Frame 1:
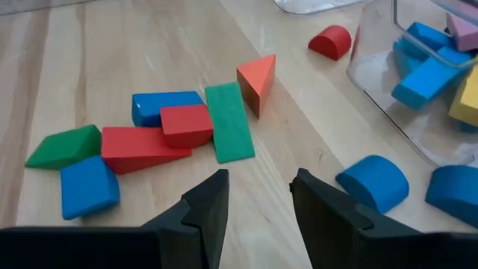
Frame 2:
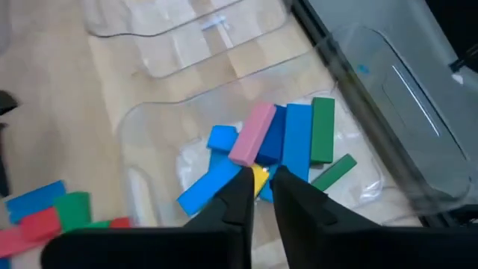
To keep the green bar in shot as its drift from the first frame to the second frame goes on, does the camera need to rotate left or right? right
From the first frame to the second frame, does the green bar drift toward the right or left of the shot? right
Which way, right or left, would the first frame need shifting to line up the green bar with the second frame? right
